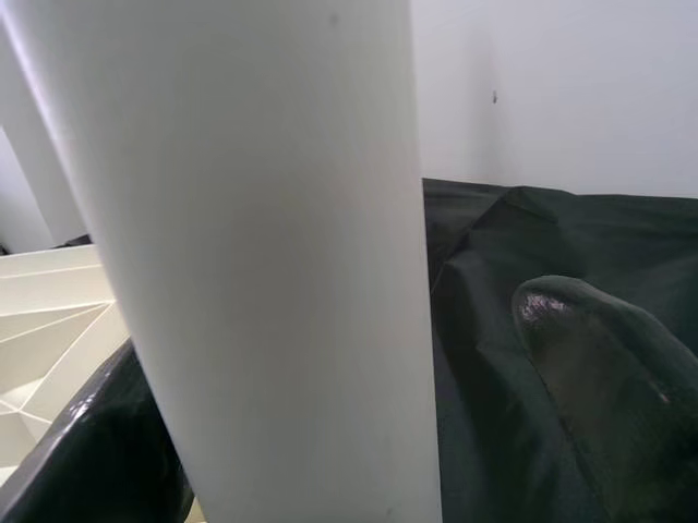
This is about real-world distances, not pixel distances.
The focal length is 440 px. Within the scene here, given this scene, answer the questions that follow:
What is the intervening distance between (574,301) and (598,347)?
1.1 centimetres

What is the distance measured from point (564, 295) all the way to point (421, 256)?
0.126 feet

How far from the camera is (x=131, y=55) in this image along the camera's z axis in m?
0.04

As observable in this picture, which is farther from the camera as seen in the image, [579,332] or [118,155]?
[579,332]

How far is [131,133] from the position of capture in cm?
4.7

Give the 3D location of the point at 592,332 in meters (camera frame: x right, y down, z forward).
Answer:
(0.041, 0.013, 0.073)

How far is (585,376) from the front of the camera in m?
0.07

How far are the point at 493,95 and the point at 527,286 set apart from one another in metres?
0.50

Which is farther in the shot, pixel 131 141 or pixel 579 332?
pixel 579 332

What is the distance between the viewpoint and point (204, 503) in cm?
6.4

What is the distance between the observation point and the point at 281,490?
60 millimetres

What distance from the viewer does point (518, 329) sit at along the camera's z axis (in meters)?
0.10

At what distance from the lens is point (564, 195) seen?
1.643 feet

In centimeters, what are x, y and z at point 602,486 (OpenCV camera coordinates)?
(3.8, 3.4, 6.6)

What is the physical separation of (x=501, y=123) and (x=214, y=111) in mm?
552

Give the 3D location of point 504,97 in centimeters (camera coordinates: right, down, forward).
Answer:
(18.6, -18.7, 52.6)

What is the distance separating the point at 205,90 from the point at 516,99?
21.55 inches

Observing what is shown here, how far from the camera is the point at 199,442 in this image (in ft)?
0.19

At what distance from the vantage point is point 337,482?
0.06m
